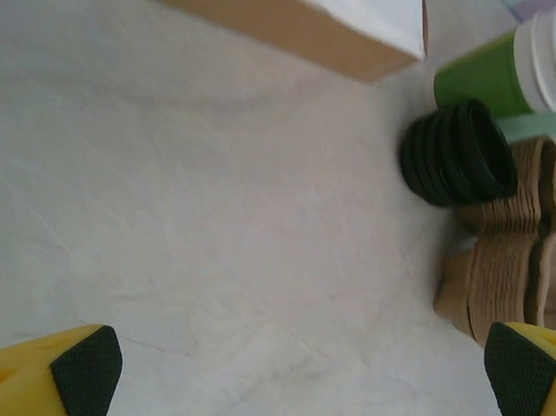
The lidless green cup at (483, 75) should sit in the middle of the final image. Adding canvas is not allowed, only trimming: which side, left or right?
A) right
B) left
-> B) left
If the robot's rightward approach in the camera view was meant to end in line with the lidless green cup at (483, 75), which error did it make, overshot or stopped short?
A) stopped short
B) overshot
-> A) stopped short
